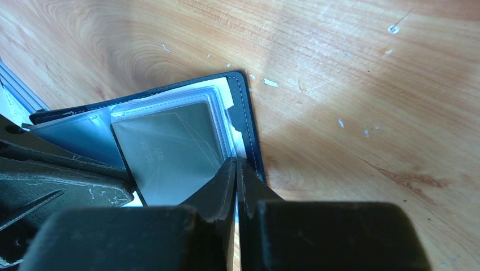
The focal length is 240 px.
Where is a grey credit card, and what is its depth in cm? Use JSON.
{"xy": [167, 139], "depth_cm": 13.9}
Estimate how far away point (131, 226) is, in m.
0.03
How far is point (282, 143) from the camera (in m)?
0.13
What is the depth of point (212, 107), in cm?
13.2
